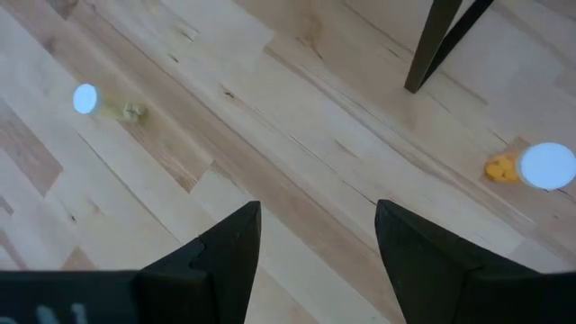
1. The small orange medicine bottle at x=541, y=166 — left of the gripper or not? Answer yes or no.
No.
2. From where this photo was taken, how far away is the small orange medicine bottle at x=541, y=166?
16 cm.
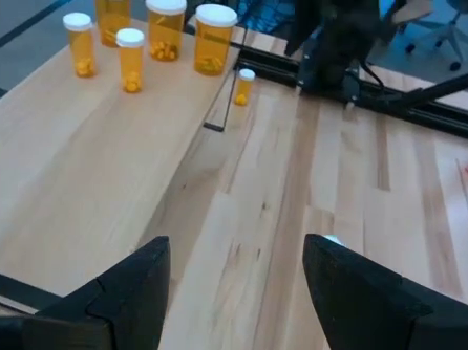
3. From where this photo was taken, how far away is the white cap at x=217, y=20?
36 cm.
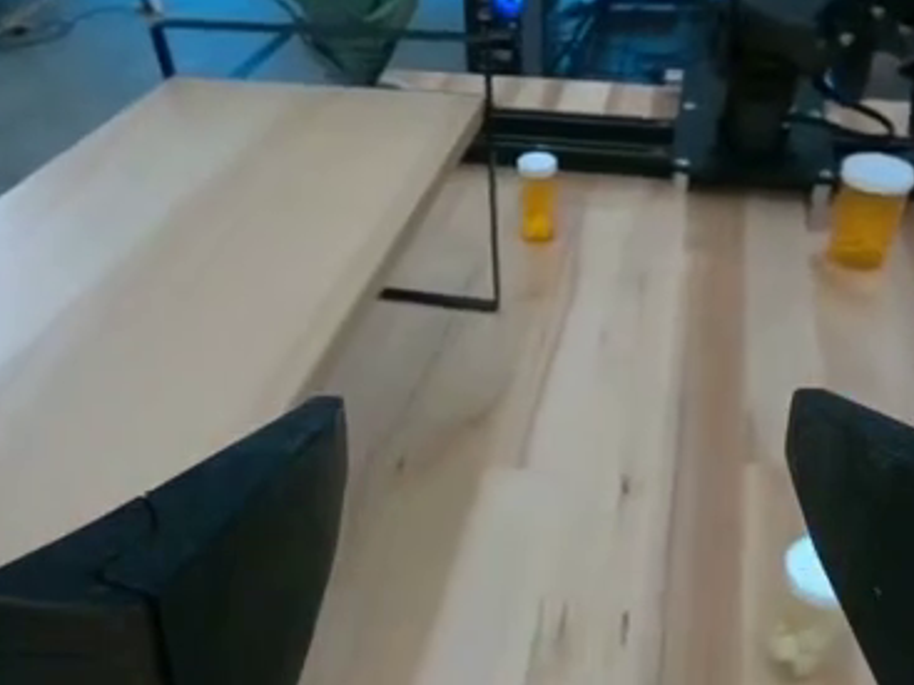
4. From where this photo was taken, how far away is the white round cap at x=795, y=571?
30 cm.
